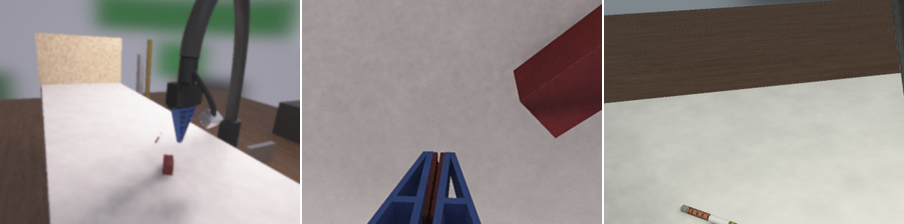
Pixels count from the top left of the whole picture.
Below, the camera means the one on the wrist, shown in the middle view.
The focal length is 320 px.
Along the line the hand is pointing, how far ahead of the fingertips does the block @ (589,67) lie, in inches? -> 1 in
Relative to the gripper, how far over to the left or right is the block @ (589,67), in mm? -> right: 59 mm
